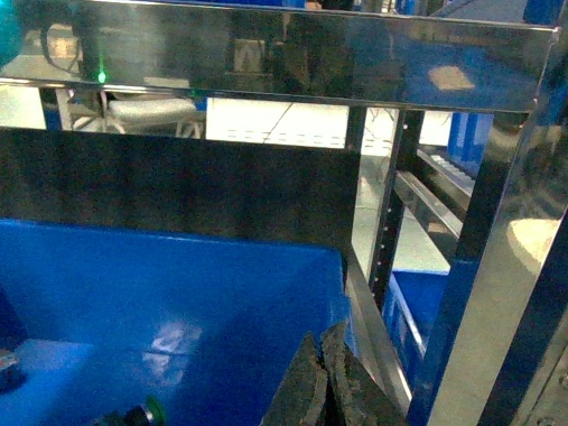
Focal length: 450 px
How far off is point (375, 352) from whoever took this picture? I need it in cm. About 56.8 cm.
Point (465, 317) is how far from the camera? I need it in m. About 0.277 m.
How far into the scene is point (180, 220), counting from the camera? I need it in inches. About 21.4 in.
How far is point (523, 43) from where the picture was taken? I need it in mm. About 208 mm.
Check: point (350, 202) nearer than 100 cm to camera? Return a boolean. True
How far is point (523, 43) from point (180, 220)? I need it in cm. About 41.7 cm.
